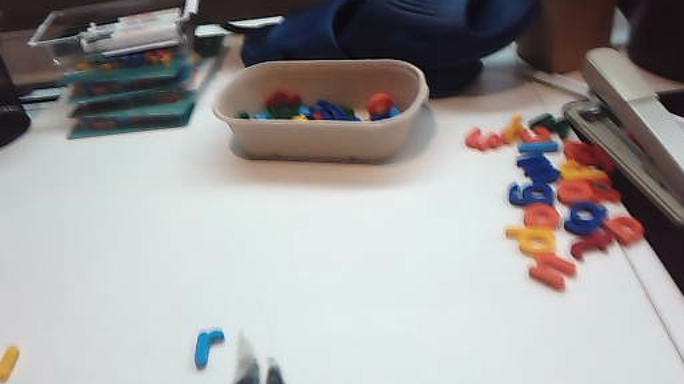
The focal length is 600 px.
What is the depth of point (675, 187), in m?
0.417
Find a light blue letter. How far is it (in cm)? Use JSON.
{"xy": [206, 346], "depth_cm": 37.7}
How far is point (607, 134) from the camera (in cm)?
49.1
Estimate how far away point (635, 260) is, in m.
0.394
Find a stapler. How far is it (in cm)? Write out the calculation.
Pixel: (643, 132)
Edge pixels: (619, 167), (676, 122)
Apparent size = sqrt((676 - 619)^2 + (167 - 122)^2) = 73 px
Real size ≈ 5.1 cm
Depth = focal length * real size / apparent size = 600 * 5.1 / 73 = 41.9 cm
